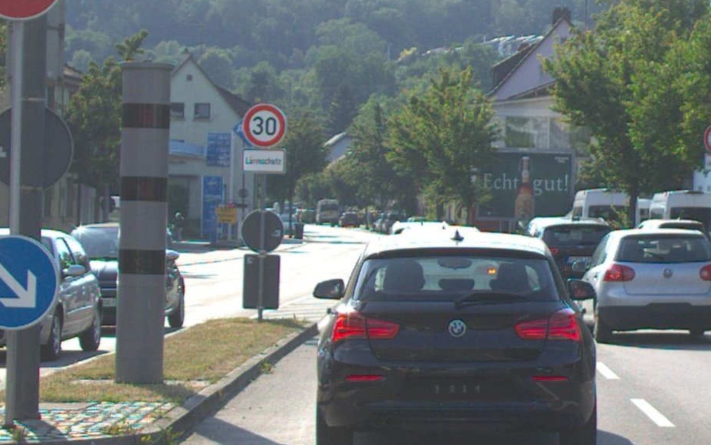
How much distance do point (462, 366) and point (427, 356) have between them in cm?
23

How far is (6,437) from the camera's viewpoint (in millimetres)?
16534

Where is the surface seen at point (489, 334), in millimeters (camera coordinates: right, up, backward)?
(794, -661, -15685)

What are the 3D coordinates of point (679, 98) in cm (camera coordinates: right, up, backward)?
(696, 264, -5661)

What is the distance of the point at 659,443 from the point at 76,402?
14.4 ft

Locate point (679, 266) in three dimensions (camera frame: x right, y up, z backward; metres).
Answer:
(4.05, -0.55, -32.94)

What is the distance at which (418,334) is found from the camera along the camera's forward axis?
1564cm

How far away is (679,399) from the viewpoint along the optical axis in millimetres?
22499

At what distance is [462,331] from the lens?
15580 millimetres

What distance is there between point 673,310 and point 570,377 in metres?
17.5

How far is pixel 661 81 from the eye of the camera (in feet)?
191

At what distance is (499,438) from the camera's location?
15866mm

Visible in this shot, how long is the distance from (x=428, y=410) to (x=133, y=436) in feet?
6.78

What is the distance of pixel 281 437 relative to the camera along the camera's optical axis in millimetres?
18161

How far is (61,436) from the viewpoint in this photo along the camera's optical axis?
54.4ft

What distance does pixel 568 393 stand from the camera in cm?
1563
